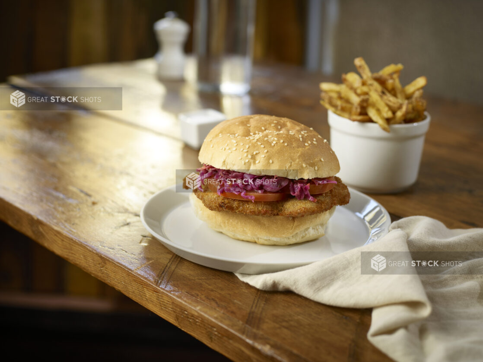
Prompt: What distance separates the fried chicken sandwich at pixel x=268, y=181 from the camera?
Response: Roughly 0.587 meters.

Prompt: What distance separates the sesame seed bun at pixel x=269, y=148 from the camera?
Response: Roughly 0.586 meters.

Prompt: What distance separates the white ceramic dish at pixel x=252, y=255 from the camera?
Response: Roughly 0.576 meters.

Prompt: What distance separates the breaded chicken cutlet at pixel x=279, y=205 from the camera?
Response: Roughly 0.589 meters.

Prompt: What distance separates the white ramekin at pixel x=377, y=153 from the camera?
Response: Roughly 0.704 meters.

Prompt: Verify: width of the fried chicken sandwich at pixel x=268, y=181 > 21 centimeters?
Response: No.

